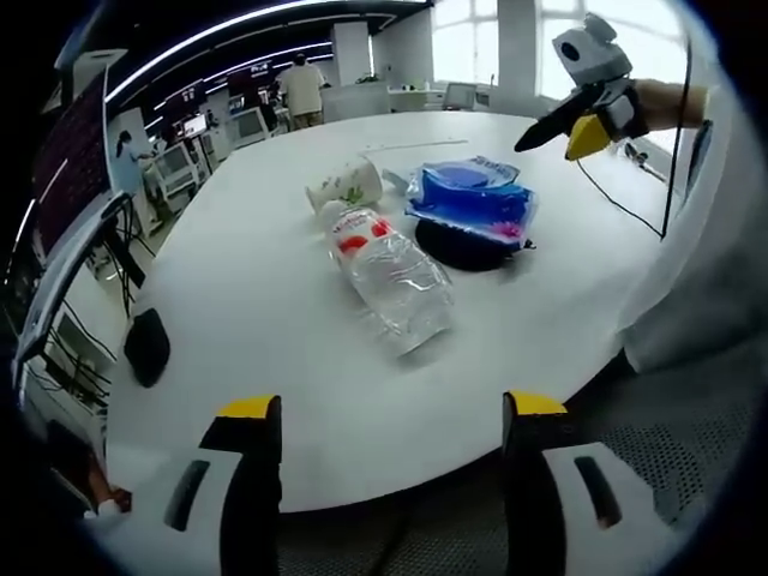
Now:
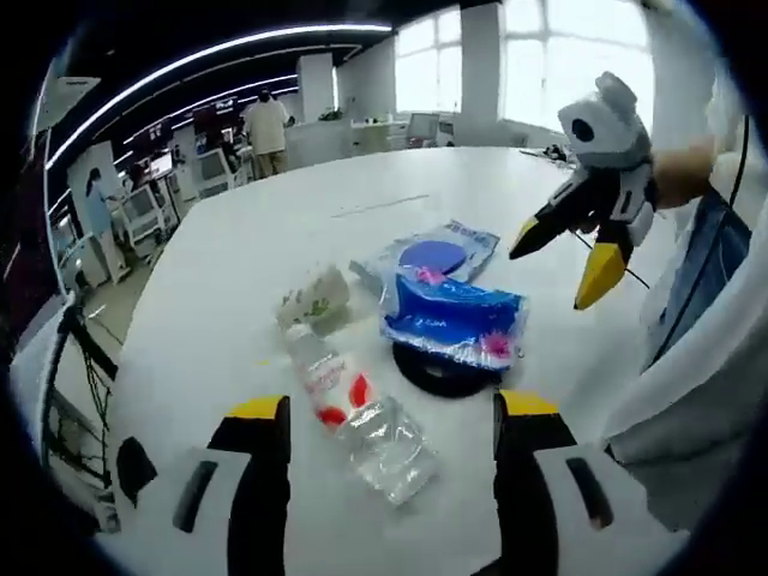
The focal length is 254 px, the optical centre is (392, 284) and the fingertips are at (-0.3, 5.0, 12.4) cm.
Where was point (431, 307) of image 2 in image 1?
[451, 198]
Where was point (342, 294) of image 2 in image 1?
[375, 190]
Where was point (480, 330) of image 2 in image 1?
[494, 218]
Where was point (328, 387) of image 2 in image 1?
[354, 225]
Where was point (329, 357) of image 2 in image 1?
[359, 210]
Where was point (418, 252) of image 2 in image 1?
[444, 172]
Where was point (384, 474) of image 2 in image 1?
[402, 313]
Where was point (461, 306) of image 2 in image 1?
[478, 196]
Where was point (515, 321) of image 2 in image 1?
[525, 211]
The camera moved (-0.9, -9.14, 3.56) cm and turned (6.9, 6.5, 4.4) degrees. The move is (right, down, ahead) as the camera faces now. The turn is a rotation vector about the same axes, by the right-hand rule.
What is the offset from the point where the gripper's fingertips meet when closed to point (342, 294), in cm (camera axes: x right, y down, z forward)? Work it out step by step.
Match in image 1: (375, 190)
Lens distortion: too large to triangulate
Estimated depth ≈ 26.8 cm
Right of the camera = (x - centre x) · depth / focal length = (342 - 392) · 26.8 / 254 = -5.3 cm
Down from the camera = (y - centre y) · depth / focal length = (294 - 284) · 26.8 / 254 = 1.1 cm
From the fingertips = (right, down, depth) - fingertips = (-5.3, 1.1, 26.8) - (-0.3, 5.0, 12.4) = (-5.0, -3.9, 14.4) cm
Between the fingers? no
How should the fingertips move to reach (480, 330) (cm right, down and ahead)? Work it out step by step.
Match in image 1: (494, 218)
Lens distortion: too large to triangulate
Estimated depth ≈ 22.9 cm
Right of the camera ≈ 8.4 cm
Down from the camera ≈ 4.4 cm
From the fingertips = (right, down, depth) - fingertips = (8.4, 4.4, 22.9) - (-0.3, 5.0, 12.4) = (8.7, -0.6, 10.5) cm
Between the fingers? no
